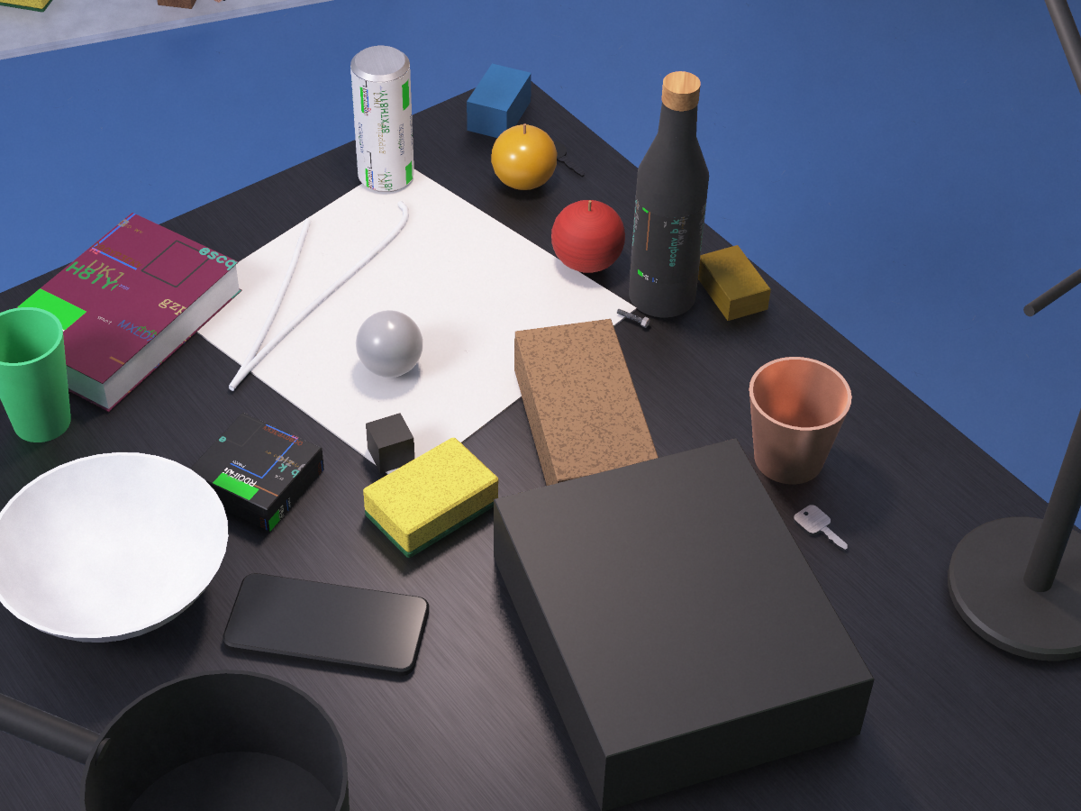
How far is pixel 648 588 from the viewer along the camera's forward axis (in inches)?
51.72

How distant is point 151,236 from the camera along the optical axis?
5.305 feet

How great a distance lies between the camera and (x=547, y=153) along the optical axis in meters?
1.694

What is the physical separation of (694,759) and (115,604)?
1.485ft

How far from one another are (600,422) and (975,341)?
1.209 metres

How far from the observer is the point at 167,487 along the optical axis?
4.660ft

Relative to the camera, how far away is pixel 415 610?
4.506ft

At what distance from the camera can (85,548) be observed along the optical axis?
1.413 m

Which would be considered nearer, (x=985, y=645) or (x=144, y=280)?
(x=985, y=645)

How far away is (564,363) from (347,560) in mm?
244

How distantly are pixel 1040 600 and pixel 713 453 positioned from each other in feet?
0.885

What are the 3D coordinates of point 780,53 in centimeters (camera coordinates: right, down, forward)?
(39.2, -57.5, 298.2)

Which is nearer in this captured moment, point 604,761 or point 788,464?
point 604,761

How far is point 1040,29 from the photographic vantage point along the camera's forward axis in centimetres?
304.4

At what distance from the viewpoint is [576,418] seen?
1.457 m

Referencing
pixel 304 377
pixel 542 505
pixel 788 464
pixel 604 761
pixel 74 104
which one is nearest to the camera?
pixel 604 761

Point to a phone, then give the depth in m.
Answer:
(327, 624), 1.363 m

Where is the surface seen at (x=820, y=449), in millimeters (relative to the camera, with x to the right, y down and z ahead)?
(221, 35, 1444)

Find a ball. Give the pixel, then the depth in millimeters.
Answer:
(389, 343), 1510 millimeters
